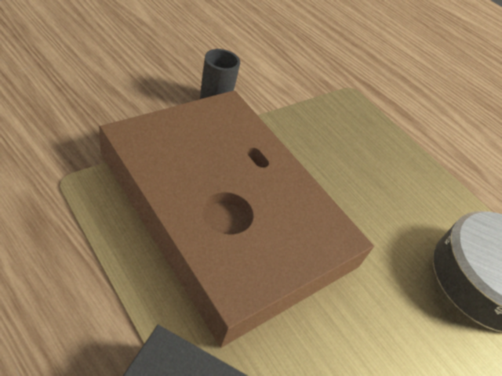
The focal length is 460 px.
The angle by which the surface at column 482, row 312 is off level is 90 deg.
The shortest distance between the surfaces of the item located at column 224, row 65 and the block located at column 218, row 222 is 5 mm.
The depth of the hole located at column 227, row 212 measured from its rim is 12 mm.
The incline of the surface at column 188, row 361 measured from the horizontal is 0 deg.
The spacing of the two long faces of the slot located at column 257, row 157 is 11 mm.
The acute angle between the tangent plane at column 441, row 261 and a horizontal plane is 90 deg.
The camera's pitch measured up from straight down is 42 deg.
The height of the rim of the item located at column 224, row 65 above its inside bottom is 42 mm.
